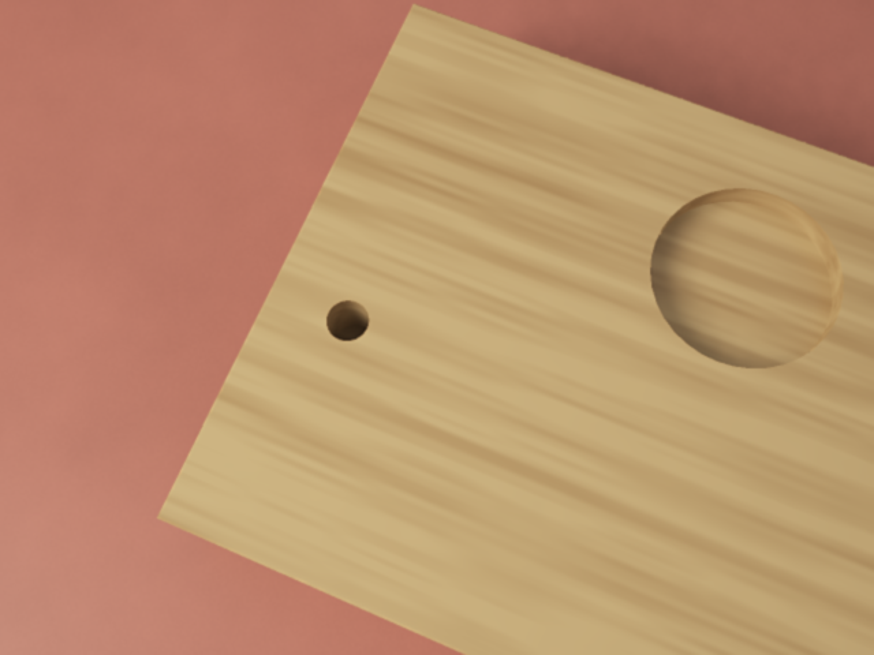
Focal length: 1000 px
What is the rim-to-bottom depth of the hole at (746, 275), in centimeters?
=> 0.8 centimeters
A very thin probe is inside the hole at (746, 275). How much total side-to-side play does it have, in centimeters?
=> 4.6 centimeters
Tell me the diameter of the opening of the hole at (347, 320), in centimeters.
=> 1.0 centimeters
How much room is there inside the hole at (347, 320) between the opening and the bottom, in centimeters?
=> 1.9 centimeters
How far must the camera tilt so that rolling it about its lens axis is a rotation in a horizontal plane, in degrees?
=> 17°
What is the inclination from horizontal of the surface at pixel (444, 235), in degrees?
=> 0°
